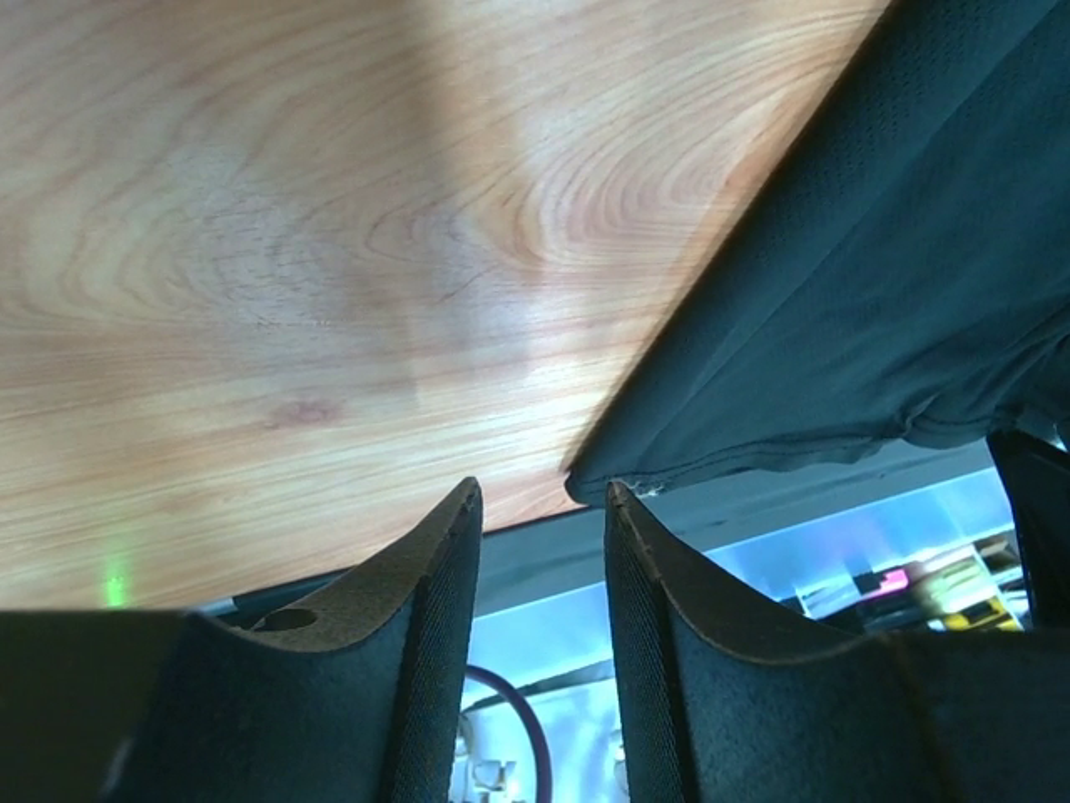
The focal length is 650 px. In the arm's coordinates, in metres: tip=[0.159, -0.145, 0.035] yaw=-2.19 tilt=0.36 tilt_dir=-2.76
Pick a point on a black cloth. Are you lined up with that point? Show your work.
Black cloth: pixel (881, 301)
Going straight down, the gripper lands at: (505, 387)
Error right in the picture ~ 0.106 m
Error up in the picture ~ -0.001 m
Picture right, in the arm's axes = (cos(yaw), sin(yaw)) = (cos(-2.19), sin(-2.19)) = (-0.580, -0.814)
Picture up, in the arm's axes = (-sin(yaw), cos(yaw)) = (0.814, -0.580)
Move = error right * picture right + error up * picture up = 0.106 * (-0.580, -0.814) + (-0.001) * (0.814, -0.580) = (-0.062, -0.086) m
New position = tip + move = (0.159, -0.145) + (-0.062, -0.086) = (0.097, -0.231) m
Length of the move = sqrt((-0.062)**2 + (-0.086)**2) = 0.106 m
Lined up (within 0.02 m)? 0.106 >= 0.02, so no
